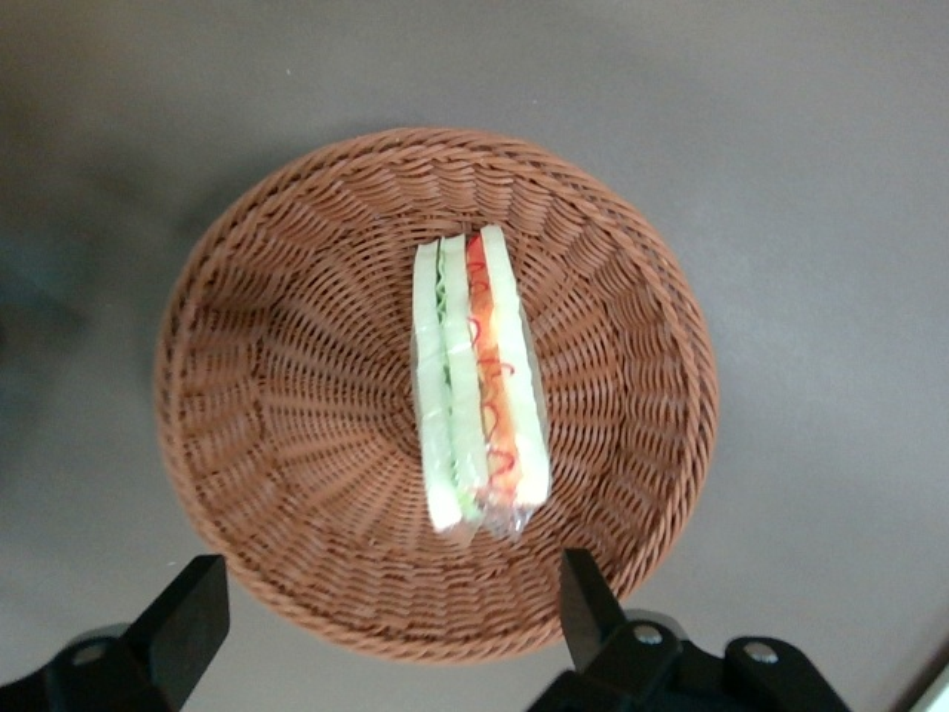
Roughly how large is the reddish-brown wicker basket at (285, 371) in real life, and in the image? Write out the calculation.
Real span ≈ 29.0 cm
Edge pixels: (156, 395), (716, 395)
Span in pixels = 716 - 156 = 560 px
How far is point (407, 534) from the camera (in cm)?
35.8
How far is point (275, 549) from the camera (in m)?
0.336
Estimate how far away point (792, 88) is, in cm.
31.0
